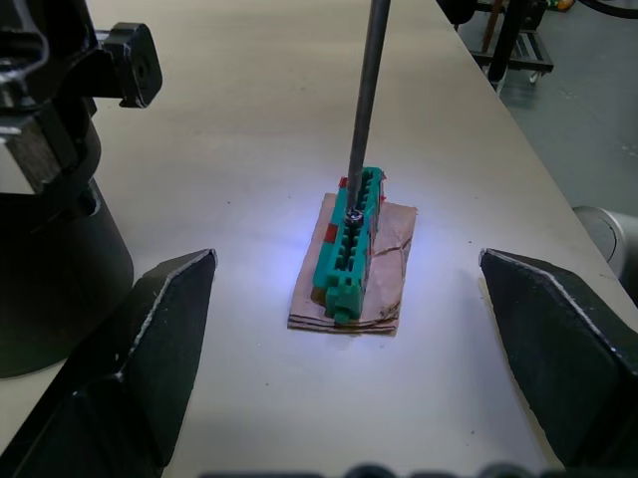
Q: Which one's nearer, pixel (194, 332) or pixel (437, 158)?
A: pixel (194, 332)
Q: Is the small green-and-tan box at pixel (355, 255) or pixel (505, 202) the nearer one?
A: the small green-and-tan box at pixel (355, 255)
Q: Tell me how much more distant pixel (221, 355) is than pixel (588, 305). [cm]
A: 2 centimetres
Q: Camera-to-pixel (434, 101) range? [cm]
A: 17 centimetres
